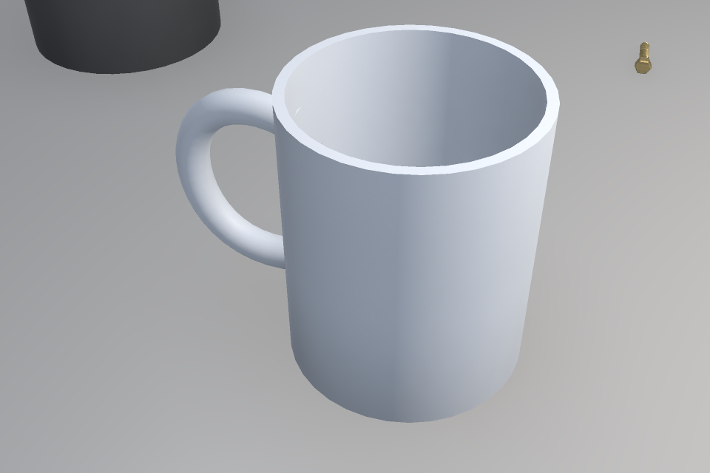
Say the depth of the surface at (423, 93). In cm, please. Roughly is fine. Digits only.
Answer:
26
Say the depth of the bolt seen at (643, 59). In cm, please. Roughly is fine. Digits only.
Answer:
39
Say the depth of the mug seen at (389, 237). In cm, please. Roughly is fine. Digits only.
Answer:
21
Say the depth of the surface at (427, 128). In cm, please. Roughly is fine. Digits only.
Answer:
27
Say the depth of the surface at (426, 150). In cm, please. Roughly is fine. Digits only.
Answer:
27
